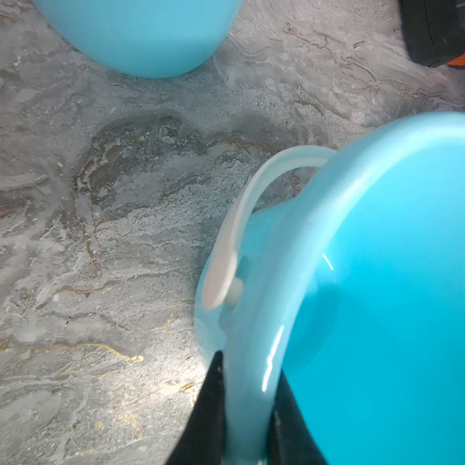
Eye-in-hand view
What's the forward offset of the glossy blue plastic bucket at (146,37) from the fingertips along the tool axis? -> About 13.9 centimeters
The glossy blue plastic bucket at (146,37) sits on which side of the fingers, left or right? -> Left
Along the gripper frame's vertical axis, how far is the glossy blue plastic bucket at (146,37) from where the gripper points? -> 11.1 centimeters up
